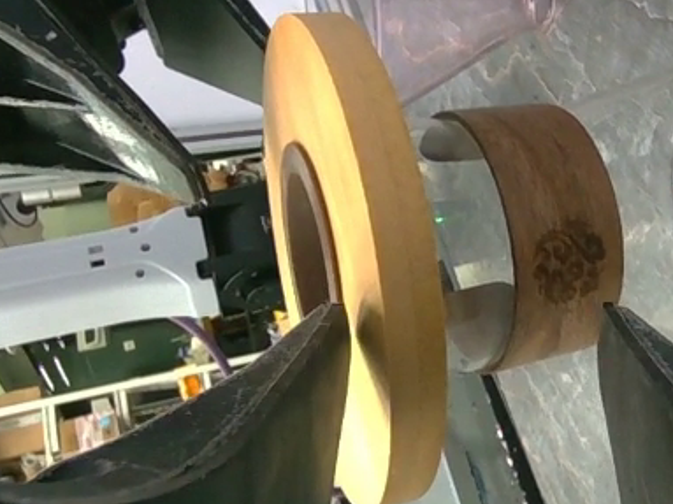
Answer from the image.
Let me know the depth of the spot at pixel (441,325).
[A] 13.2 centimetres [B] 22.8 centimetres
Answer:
[A] 13.2 centimetres
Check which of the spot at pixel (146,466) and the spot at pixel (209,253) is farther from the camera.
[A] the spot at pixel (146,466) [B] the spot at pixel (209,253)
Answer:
[B] the spot at pixel (209,253)
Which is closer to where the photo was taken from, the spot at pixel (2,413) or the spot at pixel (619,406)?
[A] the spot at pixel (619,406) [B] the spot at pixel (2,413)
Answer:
[A] the spot at pixel (619,406)
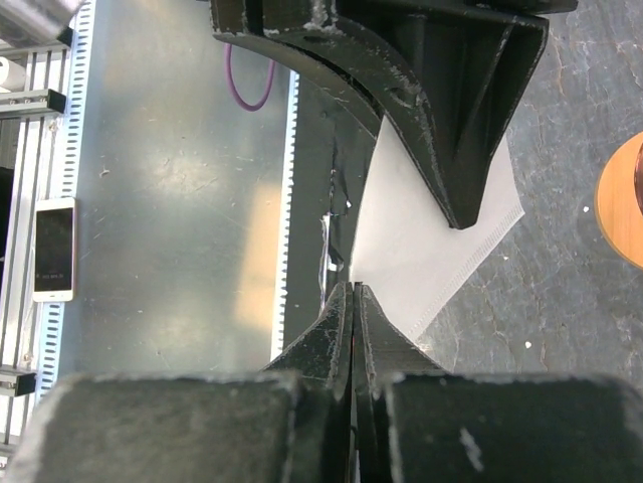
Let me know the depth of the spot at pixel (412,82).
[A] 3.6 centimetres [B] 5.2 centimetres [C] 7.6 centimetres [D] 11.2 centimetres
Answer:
[D] 11.2 centimetres
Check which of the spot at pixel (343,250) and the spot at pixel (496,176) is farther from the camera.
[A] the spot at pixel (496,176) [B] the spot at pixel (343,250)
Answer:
[B] the spot at pixel (343,250)
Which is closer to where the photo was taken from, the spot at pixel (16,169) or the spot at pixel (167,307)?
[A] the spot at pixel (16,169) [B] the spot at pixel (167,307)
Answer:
[B] the spot at pixel (167,307)
